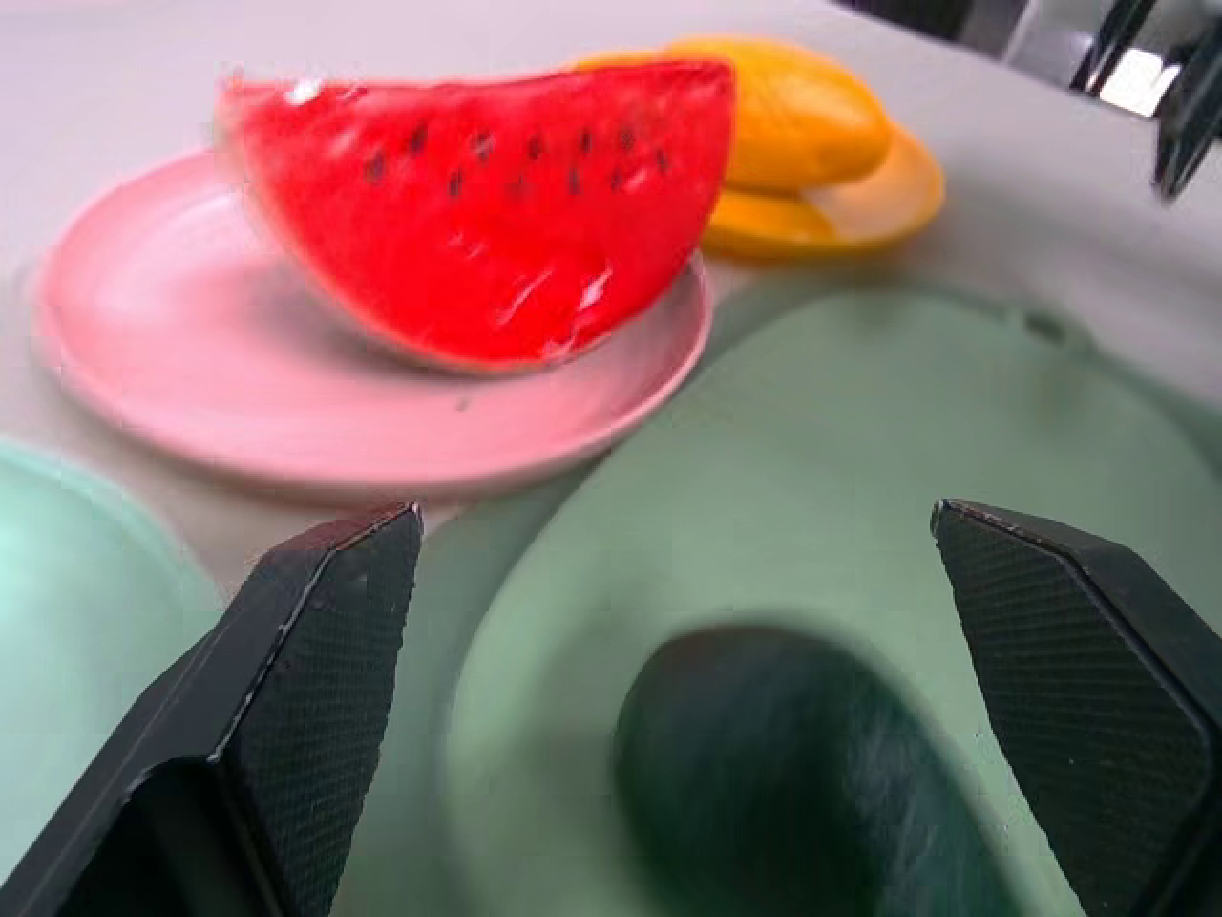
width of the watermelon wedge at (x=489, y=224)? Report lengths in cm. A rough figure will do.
8 cm.
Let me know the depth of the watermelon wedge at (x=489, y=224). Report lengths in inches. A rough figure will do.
8 in.
